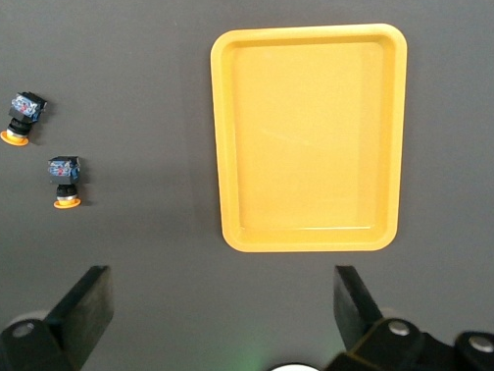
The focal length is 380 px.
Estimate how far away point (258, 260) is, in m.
0.63
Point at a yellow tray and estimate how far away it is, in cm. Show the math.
Position in the image: (310, 135)
Opposite edges: (308, 26), (314, 251)
Size in the image = sqrt((314 - 308)^2 + (251 - 26)^2) = 225 px
Actual size ≈ 33.4 cm
Depth = focal length * actual size / size in the image = 380 * 33.4 / 225 = 56.4 cm
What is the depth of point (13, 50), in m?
0.57
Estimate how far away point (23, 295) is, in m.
0.68
